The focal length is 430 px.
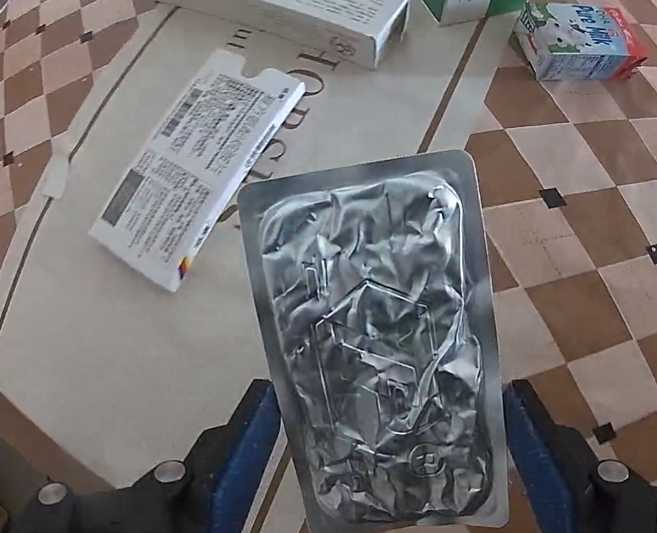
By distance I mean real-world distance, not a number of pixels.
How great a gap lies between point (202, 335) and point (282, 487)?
0.326ft

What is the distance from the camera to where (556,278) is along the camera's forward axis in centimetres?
23.6

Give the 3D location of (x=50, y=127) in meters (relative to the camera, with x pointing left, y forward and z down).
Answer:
(0.228, 0.283, -0.111)

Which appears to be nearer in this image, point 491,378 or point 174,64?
point 491,378

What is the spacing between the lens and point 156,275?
251 millimetres

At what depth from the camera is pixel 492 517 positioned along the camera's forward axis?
0.351 feet

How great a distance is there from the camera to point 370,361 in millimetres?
114

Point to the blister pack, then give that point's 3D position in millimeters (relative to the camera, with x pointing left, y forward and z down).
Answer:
(379,344), at (-14, 114, 21)

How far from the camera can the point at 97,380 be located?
24.5cm

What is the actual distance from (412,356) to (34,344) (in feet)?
0.901

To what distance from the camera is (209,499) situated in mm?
75

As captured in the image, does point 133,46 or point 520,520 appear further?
point 133,46

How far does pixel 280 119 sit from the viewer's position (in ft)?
0.855

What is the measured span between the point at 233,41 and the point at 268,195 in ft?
0.734

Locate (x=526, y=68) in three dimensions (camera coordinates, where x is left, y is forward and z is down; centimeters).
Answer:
(-13.9, 26.6, -14.6)

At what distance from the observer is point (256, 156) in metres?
0.259

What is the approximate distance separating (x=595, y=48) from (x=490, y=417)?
28.6cm

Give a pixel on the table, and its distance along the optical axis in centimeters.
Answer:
(631, 218), 24.0 centimeters

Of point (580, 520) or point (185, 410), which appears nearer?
point (580, 520)
